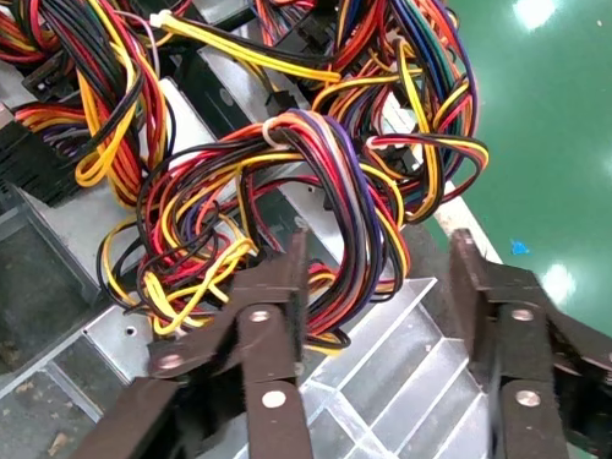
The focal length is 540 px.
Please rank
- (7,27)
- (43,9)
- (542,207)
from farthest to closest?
(542,207) → (7,27) → (43,9)

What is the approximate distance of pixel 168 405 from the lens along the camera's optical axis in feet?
0.311

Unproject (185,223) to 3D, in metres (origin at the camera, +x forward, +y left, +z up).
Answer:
(0.216, 0.047, 0.002)

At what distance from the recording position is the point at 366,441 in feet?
1.314

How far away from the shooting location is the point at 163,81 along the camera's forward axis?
0.252 meters

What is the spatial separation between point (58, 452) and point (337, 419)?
18.6cm

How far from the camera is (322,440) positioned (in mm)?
387

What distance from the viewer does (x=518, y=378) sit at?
0.305ft

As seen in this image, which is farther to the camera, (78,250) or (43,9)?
(78,250)

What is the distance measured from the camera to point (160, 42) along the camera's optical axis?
0.844ft

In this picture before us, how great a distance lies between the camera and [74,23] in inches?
6.53

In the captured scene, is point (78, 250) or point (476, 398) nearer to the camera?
point (78, 250)

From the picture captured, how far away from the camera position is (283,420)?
88 mm

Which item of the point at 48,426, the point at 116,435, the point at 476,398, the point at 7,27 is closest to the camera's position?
the point at 116,435

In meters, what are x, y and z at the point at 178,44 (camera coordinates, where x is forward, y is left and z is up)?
(0.265, 0.061, 0.089)

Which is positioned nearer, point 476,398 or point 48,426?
point 48,426

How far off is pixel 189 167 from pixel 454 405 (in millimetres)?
346

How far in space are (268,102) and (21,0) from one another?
0.125m

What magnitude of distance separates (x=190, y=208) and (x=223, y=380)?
0.393 feet

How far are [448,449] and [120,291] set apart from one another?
329mm

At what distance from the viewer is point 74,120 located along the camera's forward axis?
20.5 cm

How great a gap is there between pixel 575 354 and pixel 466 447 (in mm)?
389

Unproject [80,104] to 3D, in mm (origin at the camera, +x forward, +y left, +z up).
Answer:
(206, 84, 46)
